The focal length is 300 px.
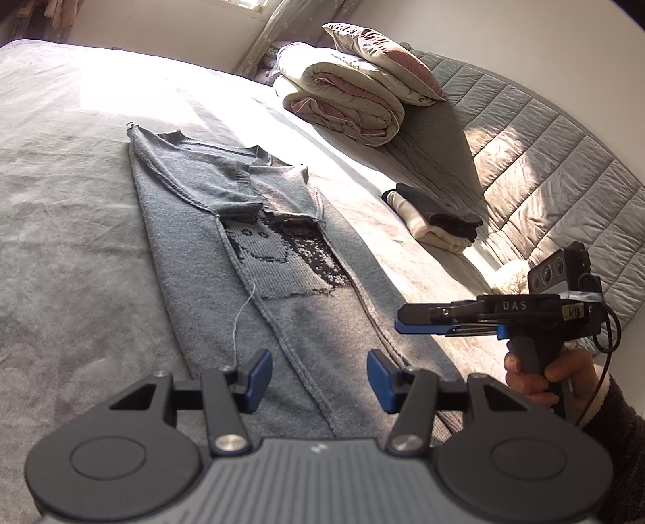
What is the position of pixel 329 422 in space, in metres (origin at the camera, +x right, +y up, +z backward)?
(0.008, -0.100, -0.201)

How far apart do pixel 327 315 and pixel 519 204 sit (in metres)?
0.92

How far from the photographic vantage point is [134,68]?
0.66 metres

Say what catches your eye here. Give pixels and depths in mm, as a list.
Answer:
- quilted headboard (544, 169): 779 mm
- grey knit sweater (258, 250): 308 mm

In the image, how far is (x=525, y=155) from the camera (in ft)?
2.74

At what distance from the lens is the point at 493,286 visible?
0.67 meters

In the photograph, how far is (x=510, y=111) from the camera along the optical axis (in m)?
0.88

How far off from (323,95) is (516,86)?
2.746 ft

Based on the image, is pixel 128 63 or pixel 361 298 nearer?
pixel 361 298

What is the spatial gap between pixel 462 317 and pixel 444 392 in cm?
15.1

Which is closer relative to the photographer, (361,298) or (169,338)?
(169,338)

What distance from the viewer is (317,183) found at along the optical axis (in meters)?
0.55

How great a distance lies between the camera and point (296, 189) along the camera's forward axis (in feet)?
1.49

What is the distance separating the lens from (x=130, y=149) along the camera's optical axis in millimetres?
312

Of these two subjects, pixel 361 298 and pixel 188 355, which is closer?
pixel 188 355

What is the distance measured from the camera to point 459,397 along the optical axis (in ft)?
0.30

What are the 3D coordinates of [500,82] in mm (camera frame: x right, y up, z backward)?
(791, 874, -911)

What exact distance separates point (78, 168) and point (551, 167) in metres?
1.24
